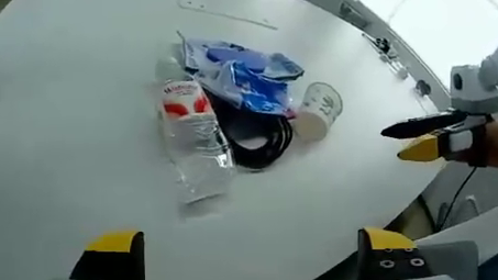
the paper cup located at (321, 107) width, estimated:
5.4 cm
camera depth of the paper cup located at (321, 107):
33.0 cm
